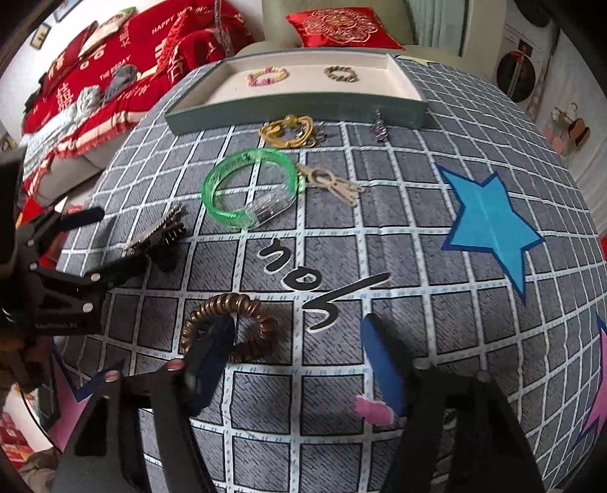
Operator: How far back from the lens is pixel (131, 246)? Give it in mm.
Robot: Approximately 167 mm.
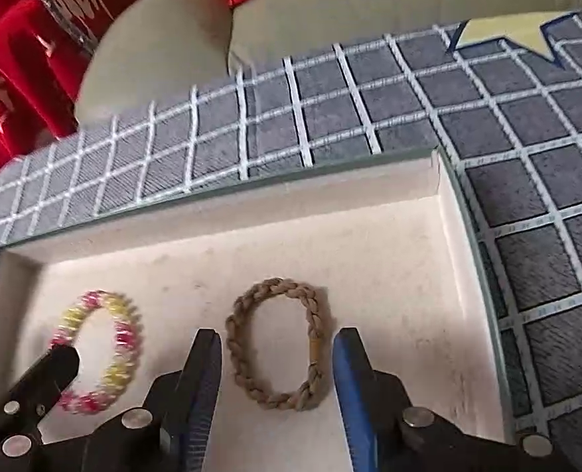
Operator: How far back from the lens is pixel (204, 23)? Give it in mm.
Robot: Approximately 563 mm.
